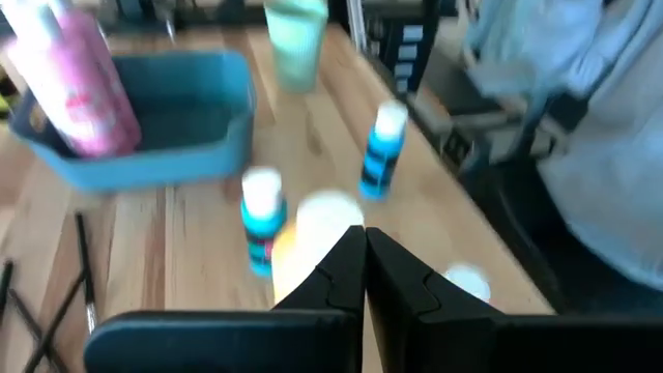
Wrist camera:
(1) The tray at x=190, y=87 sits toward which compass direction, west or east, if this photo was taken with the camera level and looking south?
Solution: east
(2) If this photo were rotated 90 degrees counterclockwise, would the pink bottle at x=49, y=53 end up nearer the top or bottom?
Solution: bottom
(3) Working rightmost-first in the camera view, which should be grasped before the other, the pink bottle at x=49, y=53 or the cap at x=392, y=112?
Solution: the cap
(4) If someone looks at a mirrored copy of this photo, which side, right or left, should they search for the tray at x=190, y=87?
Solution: right
